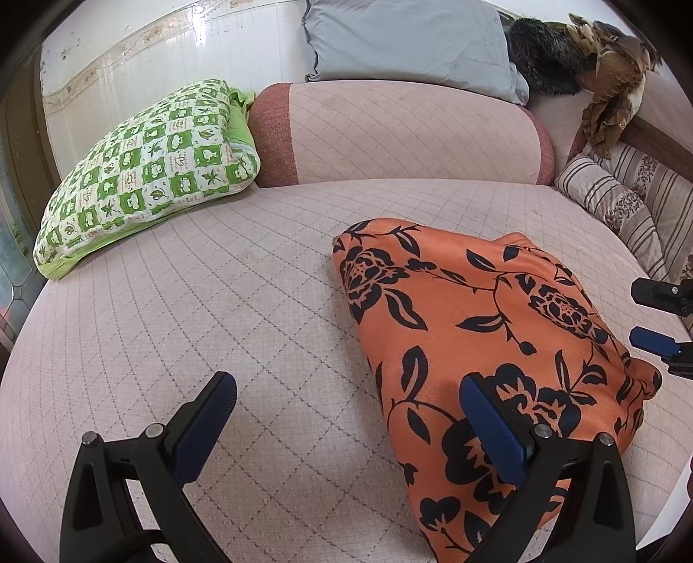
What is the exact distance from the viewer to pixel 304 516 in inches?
4.65

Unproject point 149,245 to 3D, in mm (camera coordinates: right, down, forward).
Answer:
(-310, -83, 331)

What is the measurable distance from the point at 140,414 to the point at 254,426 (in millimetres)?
107

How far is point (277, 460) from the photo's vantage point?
5.71 inches

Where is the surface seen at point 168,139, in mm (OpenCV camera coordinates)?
(-280, -252, 295)

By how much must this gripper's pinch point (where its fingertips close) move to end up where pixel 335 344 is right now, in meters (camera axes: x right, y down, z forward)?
(-0.008, 0.002, 0.080)

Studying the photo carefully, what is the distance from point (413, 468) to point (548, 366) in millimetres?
95

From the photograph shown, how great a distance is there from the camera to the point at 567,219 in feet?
1.20

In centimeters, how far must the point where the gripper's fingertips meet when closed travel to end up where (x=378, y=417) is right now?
6.4

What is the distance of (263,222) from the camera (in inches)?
14.04

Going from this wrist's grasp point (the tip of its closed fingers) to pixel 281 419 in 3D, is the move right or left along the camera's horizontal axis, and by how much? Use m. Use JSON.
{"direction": "left", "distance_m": 0.044}

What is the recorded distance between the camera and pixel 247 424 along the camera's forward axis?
6.39 inches

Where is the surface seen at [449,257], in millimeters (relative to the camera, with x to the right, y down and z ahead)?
(88, -34, 210)

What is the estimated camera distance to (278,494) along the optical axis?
128 millimetres

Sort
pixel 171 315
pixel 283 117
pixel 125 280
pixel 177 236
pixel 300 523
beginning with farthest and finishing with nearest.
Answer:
pixel 283 117 → pixel 177 236 → pixel 125 280 → pixel 171 315 → pixel 300 523

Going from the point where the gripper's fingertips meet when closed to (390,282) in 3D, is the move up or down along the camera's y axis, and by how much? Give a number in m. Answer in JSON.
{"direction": "up", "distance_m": 0.045}

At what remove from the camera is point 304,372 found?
0.632 feet

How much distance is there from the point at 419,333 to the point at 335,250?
0.13m

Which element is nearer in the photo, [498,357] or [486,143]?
[498,357]

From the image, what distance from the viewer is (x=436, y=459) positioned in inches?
3.88

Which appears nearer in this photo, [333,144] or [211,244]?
[211,244]

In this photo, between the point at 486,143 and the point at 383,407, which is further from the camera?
the point at 486,143

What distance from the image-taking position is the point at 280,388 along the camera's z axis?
0.600 feet

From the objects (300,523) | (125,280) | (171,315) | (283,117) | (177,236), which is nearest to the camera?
(300,523)

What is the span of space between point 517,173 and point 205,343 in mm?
713

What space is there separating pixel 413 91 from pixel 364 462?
64.0 cm

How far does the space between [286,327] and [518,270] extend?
20.6cm
